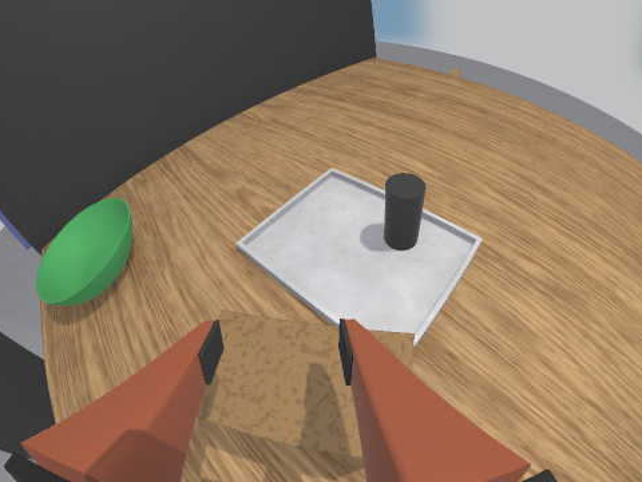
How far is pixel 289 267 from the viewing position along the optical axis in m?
0.292

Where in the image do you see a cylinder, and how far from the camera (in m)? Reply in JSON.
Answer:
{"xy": [403, 210], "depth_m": 0.246}

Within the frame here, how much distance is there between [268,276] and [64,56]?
19.18 inches

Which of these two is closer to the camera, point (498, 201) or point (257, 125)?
point (498, 201)

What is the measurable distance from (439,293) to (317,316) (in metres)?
0.112

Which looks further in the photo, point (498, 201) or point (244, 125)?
point (244, 125)

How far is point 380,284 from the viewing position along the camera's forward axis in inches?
10.44

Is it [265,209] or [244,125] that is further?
[244,125]

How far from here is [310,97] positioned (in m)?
0.582

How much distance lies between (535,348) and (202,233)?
0.382m

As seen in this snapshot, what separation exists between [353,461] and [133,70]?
612mm

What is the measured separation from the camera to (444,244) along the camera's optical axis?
11.18 inches

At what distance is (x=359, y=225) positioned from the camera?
31.6 centimetres

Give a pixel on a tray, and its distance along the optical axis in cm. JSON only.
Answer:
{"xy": [356, 259], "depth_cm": 28.8}

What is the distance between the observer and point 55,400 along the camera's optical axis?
204mm

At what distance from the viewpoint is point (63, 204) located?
39.7 cm

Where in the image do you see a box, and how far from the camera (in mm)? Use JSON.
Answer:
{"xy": [288, 383], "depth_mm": 131}

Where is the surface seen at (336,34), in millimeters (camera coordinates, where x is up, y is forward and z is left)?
(526, 623, -46)

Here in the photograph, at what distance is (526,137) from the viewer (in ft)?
1.327

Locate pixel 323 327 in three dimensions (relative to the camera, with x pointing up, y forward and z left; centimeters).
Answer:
(-4.5, 14.9, -0.1)

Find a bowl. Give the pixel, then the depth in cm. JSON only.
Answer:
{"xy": [86, 255], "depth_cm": 34.4}
